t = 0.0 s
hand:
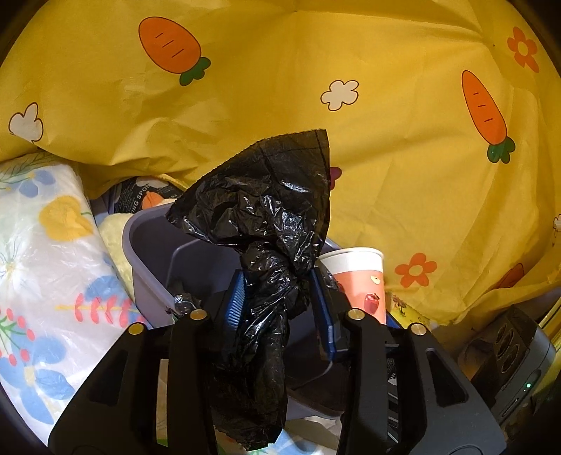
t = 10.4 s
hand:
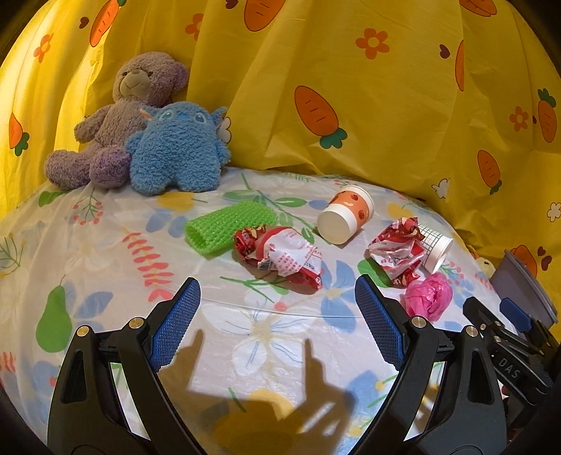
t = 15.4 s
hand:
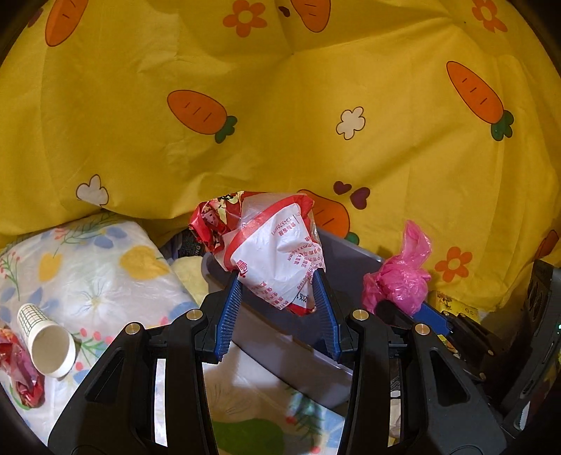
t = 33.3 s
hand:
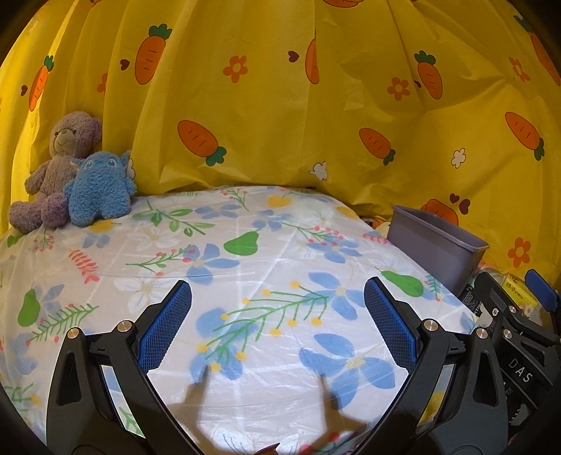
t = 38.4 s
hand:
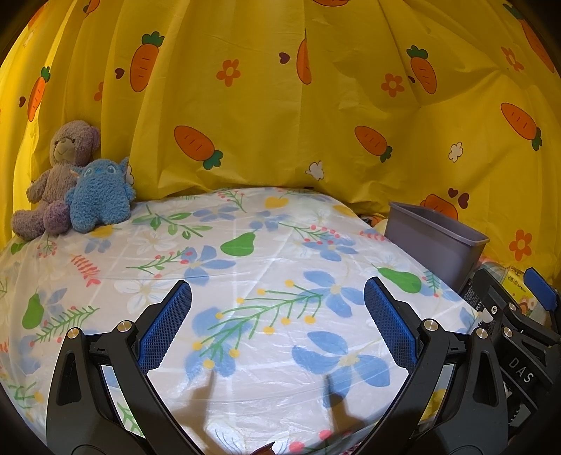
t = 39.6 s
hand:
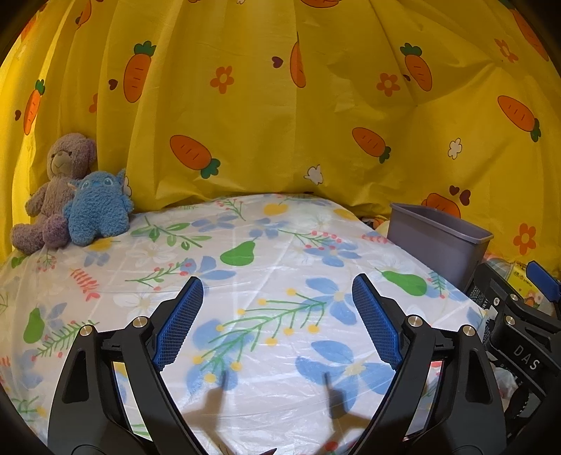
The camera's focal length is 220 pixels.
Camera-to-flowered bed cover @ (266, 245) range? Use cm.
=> 40.4
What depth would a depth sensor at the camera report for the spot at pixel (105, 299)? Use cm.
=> 22.3
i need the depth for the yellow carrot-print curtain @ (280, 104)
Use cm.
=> 46.1
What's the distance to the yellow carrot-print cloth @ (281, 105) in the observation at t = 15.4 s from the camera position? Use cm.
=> 42.7
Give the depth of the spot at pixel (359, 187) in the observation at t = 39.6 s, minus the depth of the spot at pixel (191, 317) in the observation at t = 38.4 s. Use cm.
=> 46.6
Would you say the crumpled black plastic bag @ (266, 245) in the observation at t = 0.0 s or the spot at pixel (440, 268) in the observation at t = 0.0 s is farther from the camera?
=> spot at pixel (440, 268) in the observation at t = 0.0 s
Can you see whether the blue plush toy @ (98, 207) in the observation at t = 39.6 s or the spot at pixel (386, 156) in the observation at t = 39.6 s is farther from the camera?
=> spot at pixel (386, 156) in the observation at t = 39.6 s
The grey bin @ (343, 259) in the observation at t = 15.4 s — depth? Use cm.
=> 35.0
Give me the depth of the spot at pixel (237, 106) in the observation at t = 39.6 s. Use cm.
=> 49.1
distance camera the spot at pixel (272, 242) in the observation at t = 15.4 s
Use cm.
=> 11.4
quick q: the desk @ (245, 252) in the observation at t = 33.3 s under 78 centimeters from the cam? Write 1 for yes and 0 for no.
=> 1
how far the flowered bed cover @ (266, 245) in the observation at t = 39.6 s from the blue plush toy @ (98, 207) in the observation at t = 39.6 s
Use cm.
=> 40.1
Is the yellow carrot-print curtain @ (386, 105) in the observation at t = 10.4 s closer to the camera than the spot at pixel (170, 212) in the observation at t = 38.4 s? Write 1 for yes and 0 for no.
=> 1
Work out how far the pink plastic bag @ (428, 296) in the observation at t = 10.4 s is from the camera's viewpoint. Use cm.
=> 17.8
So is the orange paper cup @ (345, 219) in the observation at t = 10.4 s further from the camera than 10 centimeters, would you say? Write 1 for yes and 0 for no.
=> 1
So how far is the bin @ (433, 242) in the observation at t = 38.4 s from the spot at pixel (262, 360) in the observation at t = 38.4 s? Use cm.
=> 35.3
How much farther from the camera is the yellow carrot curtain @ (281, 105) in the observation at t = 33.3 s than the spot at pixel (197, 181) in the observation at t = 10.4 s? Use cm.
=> 13.6
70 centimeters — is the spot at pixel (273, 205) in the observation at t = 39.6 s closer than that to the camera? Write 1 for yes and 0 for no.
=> 1
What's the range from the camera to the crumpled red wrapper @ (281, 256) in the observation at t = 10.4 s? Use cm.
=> 19.8
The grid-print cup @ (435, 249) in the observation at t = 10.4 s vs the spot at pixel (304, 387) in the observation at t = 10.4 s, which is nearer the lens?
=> spot at pixel (304, 387) in the observation at t = 10.4 s
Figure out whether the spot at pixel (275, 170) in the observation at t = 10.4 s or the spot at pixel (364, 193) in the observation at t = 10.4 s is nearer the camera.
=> spot at pixel (364, 193) in the observation at t = 10.4 s
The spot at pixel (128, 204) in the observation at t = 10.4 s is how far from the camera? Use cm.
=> 27.8
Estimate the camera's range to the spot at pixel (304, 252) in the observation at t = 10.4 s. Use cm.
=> 20.5
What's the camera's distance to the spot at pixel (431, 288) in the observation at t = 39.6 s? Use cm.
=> 27.2
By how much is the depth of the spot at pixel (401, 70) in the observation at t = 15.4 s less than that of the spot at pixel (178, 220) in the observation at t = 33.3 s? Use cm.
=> 15.5
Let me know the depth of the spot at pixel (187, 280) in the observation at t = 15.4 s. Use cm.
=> 33.4
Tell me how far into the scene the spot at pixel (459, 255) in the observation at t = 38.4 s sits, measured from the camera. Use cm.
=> 27.0
